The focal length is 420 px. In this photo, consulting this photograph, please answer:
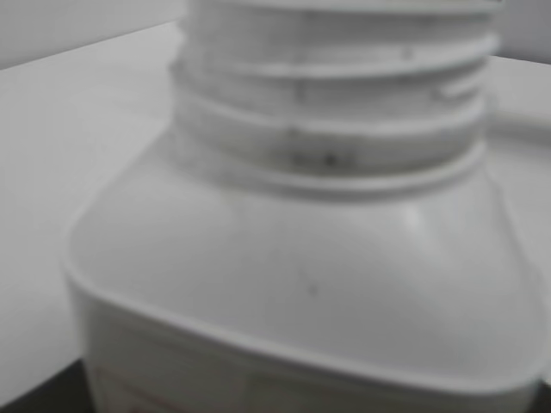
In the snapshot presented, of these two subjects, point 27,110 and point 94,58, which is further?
point 94,58

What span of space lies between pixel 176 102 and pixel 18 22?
178 millimetres

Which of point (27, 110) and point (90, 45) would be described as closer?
point (27, 110)

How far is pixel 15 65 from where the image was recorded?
38.0 centimetres

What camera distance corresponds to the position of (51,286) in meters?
0.16

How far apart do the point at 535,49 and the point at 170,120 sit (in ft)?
1.62

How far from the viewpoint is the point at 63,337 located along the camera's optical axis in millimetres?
141

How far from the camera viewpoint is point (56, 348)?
137 mm

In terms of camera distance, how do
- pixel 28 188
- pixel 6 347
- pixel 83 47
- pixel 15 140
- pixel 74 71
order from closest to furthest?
1. pixel 6 347
2. pixel 28 188
3. pixel 15 140
4. pixel 74 71
5. pixel 83 47

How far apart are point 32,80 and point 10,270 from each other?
231mm

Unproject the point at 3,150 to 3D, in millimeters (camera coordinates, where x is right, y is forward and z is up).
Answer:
(-154, 242, 24)

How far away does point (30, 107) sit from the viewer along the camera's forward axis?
296 mm

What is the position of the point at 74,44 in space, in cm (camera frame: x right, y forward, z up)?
(-20.8, 44.3, 15.3)

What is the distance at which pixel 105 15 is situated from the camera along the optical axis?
0.47m

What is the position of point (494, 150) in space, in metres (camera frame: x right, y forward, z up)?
(0.152, 0.296, 0.029)

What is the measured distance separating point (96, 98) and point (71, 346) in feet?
0.75

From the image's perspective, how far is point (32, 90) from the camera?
322 millimetres

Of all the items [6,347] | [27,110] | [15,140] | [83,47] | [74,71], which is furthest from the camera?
[83,47]

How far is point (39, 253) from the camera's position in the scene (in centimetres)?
17.4

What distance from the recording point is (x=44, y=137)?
0.26 m

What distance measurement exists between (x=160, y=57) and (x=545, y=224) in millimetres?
358

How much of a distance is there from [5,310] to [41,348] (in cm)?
2.4

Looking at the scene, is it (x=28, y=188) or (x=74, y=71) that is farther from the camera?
(x=74, y=71)
